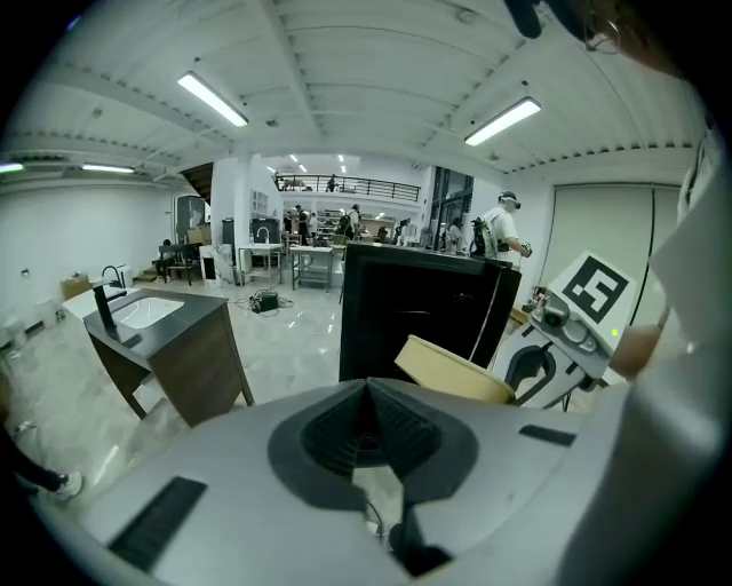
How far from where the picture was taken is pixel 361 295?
1.229 feet

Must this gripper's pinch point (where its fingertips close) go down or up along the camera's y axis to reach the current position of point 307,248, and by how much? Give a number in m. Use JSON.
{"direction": "up", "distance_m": 0.874}

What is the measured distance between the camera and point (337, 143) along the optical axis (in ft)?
8.794

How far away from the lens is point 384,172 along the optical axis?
14.063 feet

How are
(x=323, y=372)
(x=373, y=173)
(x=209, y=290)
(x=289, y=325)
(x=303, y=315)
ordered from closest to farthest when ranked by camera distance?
(x=323, y=372)
(x=289, y=325)
(x=303, y=315)
(x=209, y=290)
(x=373, y=173)

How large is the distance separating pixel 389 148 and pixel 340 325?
10.996 ft

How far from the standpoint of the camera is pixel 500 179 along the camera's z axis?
2813 millimetres

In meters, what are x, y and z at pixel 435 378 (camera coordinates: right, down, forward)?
(0.080, 0.098, 0.177)

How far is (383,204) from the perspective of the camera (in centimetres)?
452.4

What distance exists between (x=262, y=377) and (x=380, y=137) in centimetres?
402.4

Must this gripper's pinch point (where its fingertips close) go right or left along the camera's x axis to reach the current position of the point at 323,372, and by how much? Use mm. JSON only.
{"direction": "left", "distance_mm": 370}

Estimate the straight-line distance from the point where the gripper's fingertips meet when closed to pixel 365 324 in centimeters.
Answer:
31.0

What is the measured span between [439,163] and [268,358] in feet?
13.852

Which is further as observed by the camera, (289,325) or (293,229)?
(293,229)

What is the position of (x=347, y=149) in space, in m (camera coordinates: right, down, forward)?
(-0.356, -2.808, 2.802)

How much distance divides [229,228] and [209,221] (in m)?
0.575

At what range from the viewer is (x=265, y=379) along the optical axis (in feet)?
3.948

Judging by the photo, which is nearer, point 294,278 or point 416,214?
point 294,278

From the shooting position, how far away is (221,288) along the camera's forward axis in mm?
2796

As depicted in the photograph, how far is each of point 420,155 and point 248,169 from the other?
3.427 metres

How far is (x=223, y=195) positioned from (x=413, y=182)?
4917 mm

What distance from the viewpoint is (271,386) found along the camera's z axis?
115.4 centimetres

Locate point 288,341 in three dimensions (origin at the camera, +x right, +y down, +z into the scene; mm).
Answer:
(-823, 530, 1731)

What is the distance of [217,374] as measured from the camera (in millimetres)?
645

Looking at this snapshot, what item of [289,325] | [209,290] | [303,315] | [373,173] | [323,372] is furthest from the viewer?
[373,173]

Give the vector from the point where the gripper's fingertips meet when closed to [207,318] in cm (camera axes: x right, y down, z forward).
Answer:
(-69.8, 6.2, 48.6)

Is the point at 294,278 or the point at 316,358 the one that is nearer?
the point at 316,358
